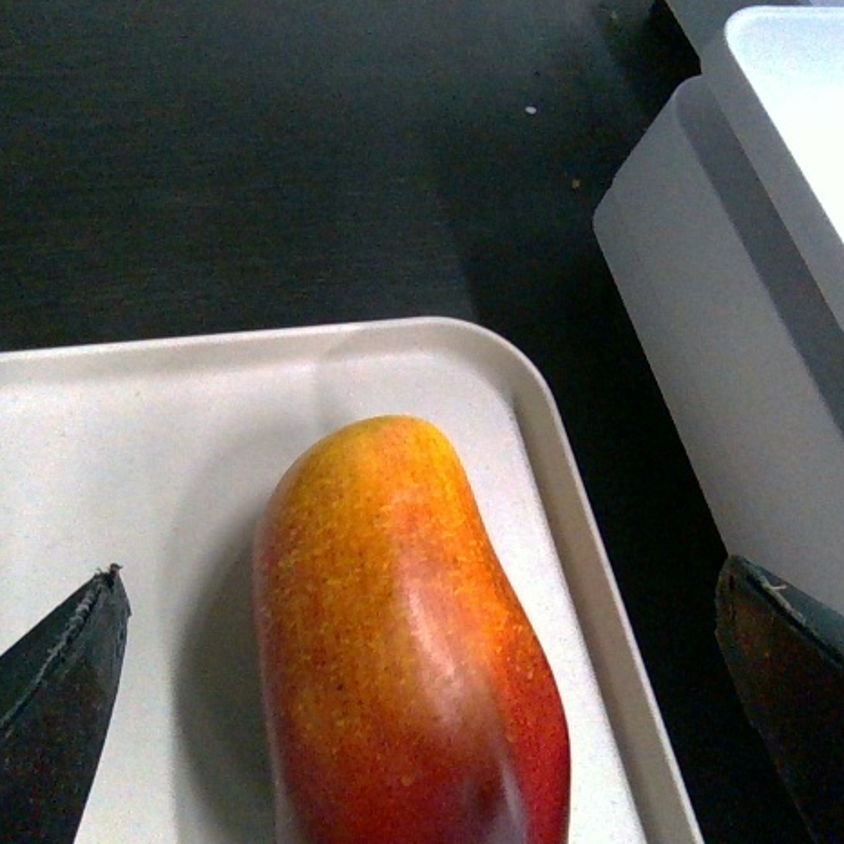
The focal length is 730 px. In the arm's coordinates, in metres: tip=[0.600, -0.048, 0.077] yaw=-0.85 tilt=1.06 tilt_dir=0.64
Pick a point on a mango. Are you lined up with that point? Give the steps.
Mango: pixel (401, 636)
Where the gripper would land if lowered vertically: (384, 642)
Offset right in the image ≈ 0.003 m
Offset up in the image ≈ 0.001 m
Image right, in the arm's axes = (cos(yaw), sin(yaw)) = (cos(-0.85), sin(-0.85)) = (0.660, -0.751)
Image up, in the arm's axes = (-sin(yaw), cos(yaw)) = (0.751, 0.660)
Move = offset right · image right + offset up · image up = 0.003 · (0.660, -0.751) + 0.001 · (0.751, 0.660) = (0.003, -0.002) m
Target = tip + move = (0.600, -0.048) + (0.003, -0.002) = (0.603, -0.050) m
Length of the move = √(0.003² + (-0.002)²) = 0.004 m
Lined up (within 0.02 m)? 0.004 < 0.02, so yes
